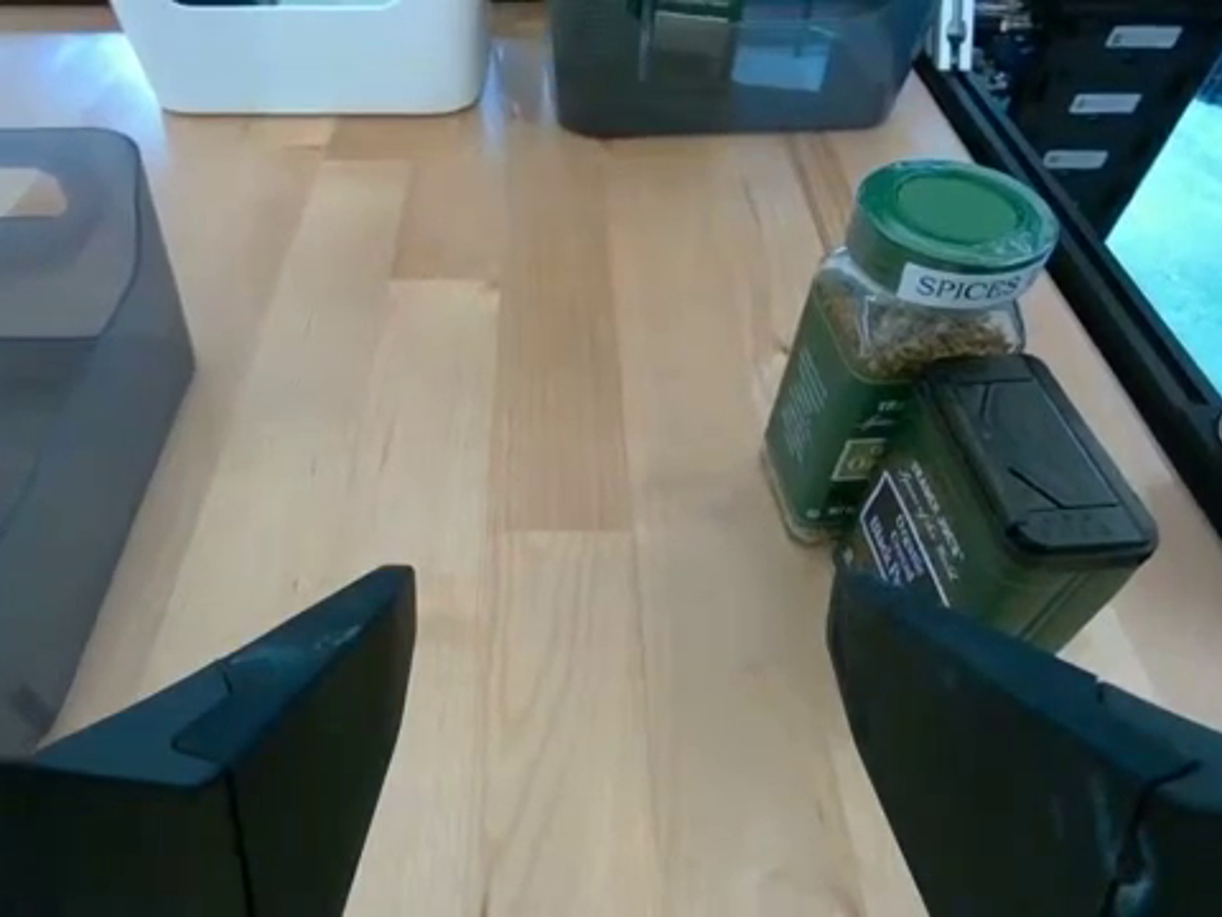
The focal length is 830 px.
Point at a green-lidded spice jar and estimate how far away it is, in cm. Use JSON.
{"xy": [922, 281], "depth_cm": 18.7}
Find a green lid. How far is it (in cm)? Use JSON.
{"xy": [950, 217], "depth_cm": 19.1}
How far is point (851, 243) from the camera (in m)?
0.205
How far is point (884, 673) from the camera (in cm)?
9.0
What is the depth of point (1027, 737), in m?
0.067
